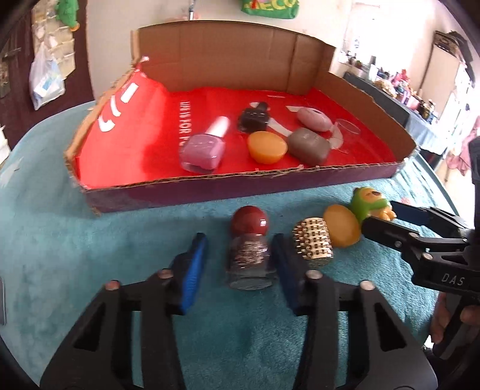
The actual distance between the pink stone seen at (313, 119) and the pink nail polish bottle seen at (204, 147) is close to 0.16 meters.
The straight-line distance between the red round cap seen at (250, 220) and the black bottle seen at (253, 118) is 0.13 meters.
For the pink nail polish bottle seen at (204, 147), the width is 0.03 meters.
The distance between the camera and the cardboard box seen at (240, 180) comes out to 0.12 meters.
